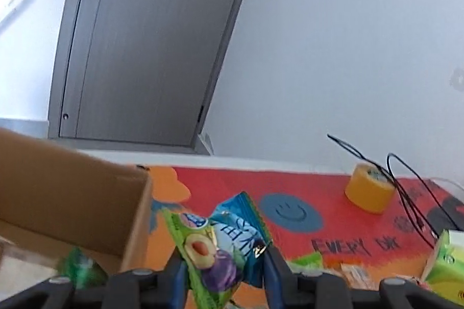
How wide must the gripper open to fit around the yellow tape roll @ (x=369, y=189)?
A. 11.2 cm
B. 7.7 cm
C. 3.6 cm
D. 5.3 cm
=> B
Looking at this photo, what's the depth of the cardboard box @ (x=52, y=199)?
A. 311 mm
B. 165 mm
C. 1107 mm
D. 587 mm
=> A
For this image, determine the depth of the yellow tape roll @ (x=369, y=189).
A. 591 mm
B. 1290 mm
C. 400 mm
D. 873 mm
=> A
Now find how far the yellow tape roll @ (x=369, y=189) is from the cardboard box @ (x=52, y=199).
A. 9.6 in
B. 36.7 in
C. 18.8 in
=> C
